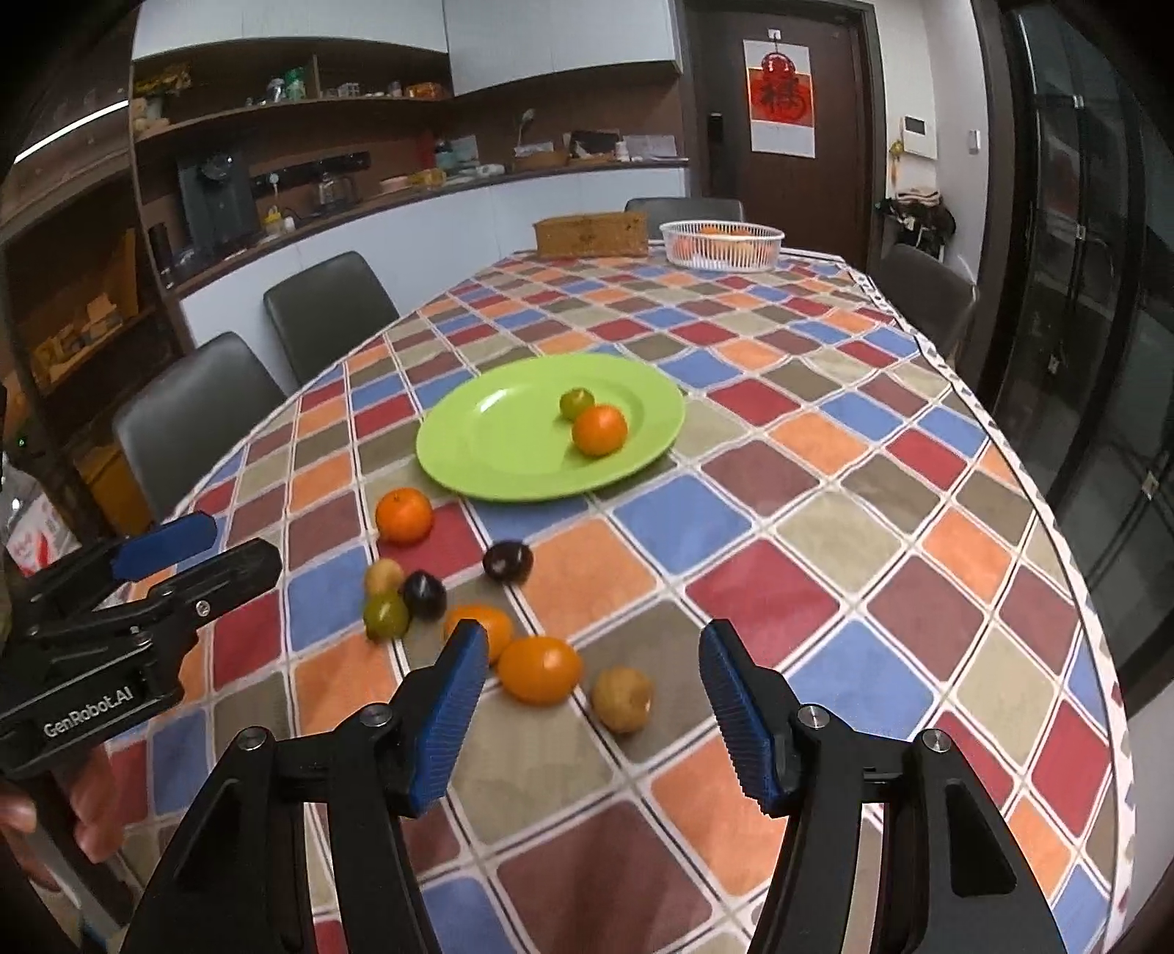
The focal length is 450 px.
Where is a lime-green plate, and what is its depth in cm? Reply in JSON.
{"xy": [495, 439], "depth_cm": 36.5}
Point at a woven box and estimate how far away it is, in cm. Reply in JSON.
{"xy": [601, 233], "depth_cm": 87.7}
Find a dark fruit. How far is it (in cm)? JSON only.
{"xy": [507, 561], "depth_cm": 24.4}
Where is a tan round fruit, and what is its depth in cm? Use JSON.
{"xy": [621, 693], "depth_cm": 17.7}
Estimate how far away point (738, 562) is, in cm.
25.3
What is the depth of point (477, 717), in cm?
19.6
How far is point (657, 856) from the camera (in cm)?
14.1
